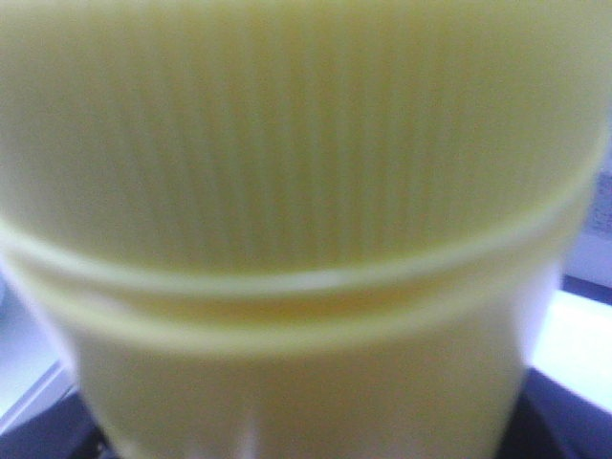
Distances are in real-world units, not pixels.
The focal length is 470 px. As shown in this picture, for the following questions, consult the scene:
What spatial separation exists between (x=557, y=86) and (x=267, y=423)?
0.121 meters

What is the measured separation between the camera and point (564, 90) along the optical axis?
133mm

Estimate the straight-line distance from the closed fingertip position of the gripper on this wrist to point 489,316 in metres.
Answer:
0.097

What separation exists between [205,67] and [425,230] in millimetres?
62

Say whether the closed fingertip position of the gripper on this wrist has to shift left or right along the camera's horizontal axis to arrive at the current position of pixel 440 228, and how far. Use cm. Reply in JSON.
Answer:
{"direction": "right", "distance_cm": 3.1}

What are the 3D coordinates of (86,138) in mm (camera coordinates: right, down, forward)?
(-44, -16, 96)

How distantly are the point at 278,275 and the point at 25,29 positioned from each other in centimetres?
6.8

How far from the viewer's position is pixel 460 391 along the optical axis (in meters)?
0.077

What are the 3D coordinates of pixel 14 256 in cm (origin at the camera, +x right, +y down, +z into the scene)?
(-7.0, 0.9, 11.5)

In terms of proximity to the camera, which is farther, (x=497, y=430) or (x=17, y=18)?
(x=17, y=18)

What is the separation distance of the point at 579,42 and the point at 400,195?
84mm

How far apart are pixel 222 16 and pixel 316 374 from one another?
0.201ft

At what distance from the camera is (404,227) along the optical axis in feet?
0.349

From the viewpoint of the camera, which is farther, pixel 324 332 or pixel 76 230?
pixel 76 230

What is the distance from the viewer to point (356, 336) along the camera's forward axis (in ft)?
0.261

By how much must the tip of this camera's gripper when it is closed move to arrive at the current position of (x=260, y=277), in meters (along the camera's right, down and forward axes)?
(-0.012, -0.019, -0.016)

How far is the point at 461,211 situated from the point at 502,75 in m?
0.034

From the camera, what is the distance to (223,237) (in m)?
0.098

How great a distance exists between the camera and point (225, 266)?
0.101 metres

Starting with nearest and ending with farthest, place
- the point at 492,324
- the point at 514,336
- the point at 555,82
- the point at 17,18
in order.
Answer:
the point at 17,18 < the point at 555,82 < the point at 492,324 < the point at 514,336

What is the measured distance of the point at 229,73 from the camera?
0.279 feet

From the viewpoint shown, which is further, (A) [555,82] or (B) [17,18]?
(A) [555,82]

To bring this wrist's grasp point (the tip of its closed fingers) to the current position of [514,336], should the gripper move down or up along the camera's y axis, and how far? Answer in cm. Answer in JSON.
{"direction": "down", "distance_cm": 2.1}

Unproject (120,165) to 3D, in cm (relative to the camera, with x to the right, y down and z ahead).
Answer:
(-3.7, -1.1, 9.6)

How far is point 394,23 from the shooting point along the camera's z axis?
8.4 centimetres

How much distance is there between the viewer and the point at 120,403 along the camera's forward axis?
0.068 m

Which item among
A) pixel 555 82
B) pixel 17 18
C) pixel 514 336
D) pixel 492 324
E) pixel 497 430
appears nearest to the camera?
pixel 497 430
